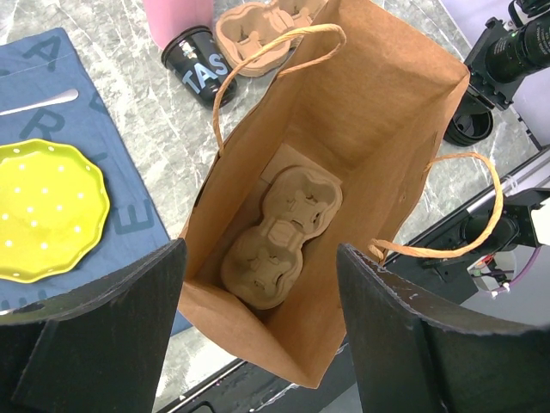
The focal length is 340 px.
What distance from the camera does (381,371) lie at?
88 mm

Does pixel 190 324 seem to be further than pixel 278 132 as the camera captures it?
Yes

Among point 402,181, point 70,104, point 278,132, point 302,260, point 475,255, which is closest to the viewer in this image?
point 402,181

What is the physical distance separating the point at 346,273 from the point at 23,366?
10.2 centimetres

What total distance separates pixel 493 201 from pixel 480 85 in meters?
0.27

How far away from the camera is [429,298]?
0.282 ft

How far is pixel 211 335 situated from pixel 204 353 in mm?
308

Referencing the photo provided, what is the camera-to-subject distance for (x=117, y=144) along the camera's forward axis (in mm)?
506

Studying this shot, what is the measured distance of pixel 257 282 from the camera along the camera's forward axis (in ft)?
1.60

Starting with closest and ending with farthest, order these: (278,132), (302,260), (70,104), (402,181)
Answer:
(402,181)
(278,132)
(302,260)
(70,104)

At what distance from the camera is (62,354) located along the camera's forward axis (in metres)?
0.07

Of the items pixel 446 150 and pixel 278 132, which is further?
pixel 446 150

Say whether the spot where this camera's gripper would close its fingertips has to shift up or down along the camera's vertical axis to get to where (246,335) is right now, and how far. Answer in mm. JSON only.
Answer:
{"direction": "down", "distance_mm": 67}

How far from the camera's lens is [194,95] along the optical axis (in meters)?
0.51

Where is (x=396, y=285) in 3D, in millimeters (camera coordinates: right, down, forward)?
(35, 22, 96)

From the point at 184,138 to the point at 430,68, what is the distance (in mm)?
372

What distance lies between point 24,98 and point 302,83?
1.379 feet

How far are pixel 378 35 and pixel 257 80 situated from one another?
0.32m

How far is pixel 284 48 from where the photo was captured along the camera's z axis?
20.56 inches

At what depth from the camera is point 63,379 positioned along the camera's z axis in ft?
0.22

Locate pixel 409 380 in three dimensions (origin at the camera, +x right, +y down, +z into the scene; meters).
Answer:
(0.029, 0.036, 0.070)

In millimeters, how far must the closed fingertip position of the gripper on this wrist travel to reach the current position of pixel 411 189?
154

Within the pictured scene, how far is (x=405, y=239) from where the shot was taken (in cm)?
56.7

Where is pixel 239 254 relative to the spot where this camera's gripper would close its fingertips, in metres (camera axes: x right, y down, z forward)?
(-0.044, 0.048, 0.340)

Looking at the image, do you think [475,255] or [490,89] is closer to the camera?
[490,89]

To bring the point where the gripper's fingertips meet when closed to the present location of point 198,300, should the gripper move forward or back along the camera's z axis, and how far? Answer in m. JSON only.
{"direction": "forward", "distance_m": 0.069}

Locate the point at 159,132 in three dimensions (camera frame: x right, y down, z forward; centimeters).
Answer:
(-17.9, -11.8, 52.4)
